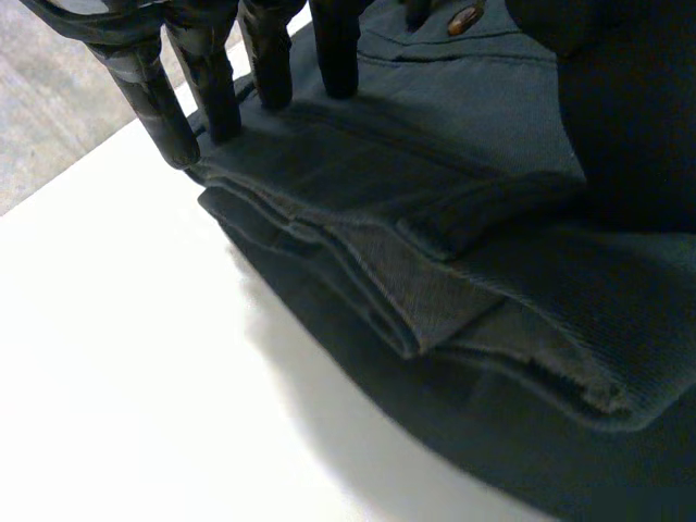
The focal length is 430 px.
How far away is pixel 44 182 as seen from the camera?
0.567 meters

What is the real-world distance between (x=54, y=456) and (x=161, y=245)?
13.3 cm

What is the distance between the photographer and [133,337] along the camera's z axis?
21.7cm

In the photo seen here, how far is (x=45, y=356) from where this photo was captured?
0.240 meters

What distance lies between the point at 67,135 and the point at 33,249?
0.865ft

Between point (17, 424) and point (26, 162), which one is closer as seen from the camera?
point (17, 424)

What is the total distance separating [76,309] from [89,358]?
0.195 feet

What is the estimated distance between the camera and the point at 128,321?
0.750ft

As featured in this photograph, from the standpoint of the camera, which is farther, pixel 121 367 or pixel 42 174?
pixel 42 174

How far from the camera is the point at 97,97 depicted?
1.905 ft

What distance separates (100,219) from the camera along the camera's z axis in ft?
1.184

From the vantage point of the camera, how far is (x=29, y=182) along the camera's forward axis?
21.97 inches

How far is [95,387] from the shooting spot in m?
0.202

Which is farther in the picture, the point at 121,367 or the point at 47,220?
the point at 47,220

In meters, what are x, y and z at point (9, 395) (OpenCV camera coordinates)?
(-0.182, 0.070, 0.227)

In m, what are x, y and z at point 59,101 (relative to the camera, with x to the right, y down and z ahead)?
(-0.380, -0.214, 0.555)

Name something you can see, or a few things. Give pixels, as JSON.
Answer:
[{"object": "stacked folds", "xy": [435, 293]}]

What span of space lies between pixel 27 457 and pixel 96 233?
199 millimetres
